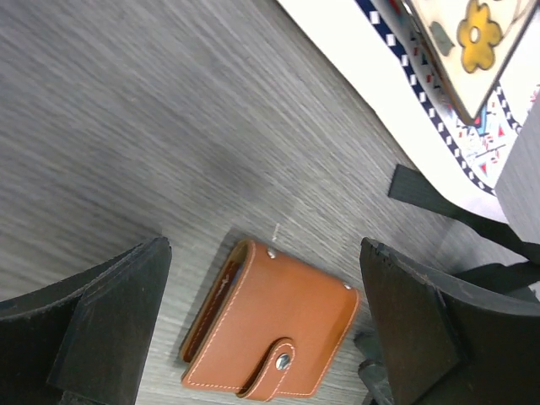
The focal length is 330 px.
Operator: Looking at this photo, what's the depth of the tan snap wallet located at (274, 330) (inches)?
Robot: Approx. 7.2 inches
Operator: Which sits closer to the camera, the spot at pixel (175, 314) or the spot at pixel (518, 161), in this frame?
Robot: The spot at pixel (175, 314)
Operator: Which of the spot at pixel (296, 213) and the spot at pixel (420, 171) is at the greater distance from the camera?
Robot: The spot at pixel (420, 171)
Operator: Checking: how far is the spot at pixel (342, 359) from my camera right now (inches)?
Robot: Approx. 9.9 inches
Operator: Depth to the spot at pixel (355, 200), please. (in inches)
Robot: Approx. 8.7 inches
